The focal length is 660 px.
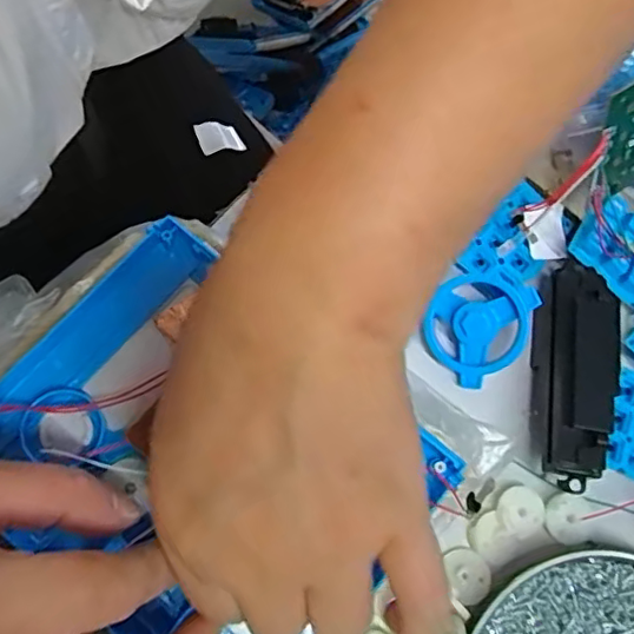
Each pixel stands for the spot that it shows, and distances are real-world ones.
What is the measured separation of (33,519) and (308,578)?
90 mm

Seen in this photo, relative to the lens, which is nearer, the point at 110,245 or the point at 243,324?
the point at 243,324

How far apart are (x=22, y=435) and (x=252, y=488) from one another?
12.6cm

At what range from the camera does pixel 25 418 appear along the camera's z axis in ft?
0.86

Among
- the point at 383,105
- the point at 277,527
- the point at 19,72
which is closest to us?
the point at 383,105

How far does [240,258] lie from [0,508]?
110mm

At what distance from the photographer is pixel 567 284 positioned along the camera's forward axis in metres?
0.31

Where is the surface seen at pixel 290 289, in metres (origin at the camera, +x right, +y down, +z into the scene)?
(-0.007, -0.007, 0.178)

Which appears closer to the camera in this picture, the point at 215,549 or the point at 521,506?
the point at 215,549

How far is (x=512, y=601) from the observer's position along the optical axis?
289 millimetres

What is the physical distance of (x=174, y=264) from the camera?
0.951 ft

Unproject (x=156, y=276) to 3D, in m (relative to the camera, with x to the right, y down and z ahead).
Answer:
(-0.070, -0.018, 0.289)

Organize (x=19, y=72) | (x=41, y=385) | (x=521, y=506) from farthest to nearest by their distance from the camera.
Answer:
(x=521, y=506) → (x=41, y=385) → (x=19, y=72)

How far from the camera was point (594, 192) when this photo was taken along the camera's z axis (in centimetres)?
31.4

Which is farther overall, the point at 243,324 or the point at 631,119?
the point at 631,119

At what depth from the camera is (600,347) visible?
1.024ft

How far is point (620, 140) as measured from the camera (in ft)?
0.97

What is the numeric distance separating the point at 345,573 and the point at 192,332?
0.274 ft

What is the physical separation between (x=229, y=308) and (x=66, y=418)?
4.69 inches

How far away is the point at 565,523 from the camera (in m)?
0.31

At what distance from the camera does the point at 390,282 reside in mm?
179

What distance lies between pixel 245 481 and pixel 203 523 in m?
0.02

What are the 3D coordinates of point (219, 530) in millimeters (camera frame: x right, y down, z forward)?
(-27, 60, 185)
